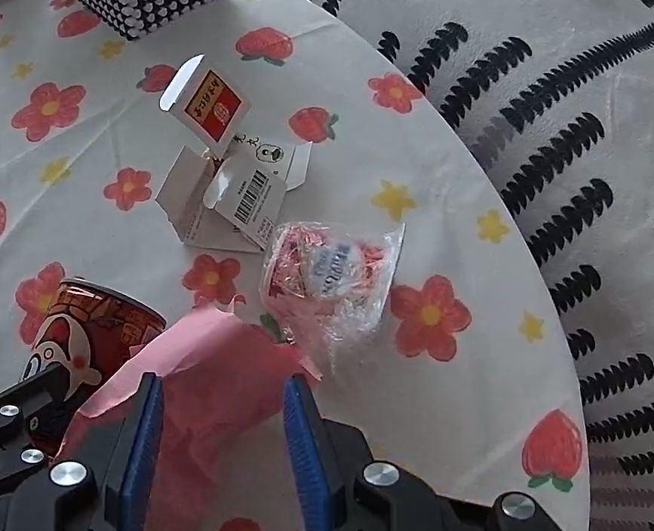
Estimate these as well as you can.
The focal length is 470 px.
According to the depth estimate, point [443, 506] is 8 cm from the camera.
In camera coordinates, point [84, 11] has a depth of 38 cm.
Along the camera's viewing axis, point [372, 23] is 43 cm out.
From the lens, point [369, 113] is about 34 cm away.
